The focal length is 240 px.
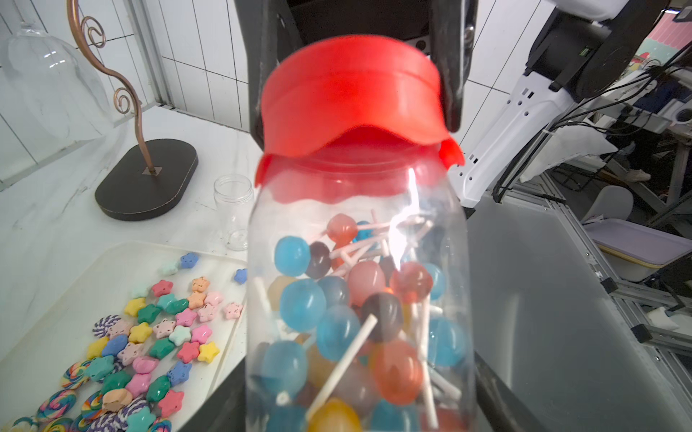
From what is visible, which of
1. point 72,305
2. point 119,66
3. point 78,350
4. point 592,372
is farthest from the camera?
point 119,66

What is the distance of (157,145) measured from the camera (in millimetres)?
509

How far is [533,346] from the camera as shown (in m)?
0.441

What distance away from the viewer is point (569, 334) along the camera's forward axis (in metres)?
0.477

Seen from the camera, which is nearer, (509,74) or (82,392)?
(82,392)

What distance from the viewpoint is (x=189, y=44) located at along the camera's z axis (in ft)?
2.032

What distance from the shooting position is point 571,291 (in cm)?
55.8

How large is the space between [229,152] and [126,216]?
0.241 metres

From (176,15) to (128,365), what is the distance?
2.313 feet

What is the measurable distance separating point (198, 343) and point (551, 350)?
57.6cm

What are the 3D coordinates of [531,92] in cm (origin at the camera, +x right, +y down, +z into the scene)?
(23.5, -15.9, 33.1)

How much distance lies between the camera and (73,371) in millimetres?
270

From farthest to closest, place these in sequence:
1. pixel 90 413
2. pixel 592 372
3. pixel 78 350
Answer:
pixel 592 372, pixel 78 350, pixel 90 413

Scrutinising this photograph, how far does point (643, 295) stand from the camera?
0.598 meters

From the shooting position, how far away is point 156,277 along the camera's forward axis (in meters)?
0.356

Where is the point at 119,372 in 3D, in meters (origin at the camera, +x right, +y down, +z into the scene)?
(-0.270, 0.163, 0.274)

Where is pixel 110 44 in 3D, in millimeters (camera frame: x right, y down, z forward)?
(-543, -355, 533)

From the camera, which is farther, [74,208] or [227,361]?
[74,208]

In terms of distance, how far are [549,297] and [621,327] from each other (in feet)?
0.541

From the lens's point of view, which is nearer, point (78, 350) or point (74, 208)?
point (78, 350)

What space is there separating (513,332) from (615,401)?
0.179 metres

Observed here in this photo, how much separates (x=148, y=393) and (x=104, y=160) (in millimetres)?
438

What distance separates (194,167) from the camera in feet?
1.670
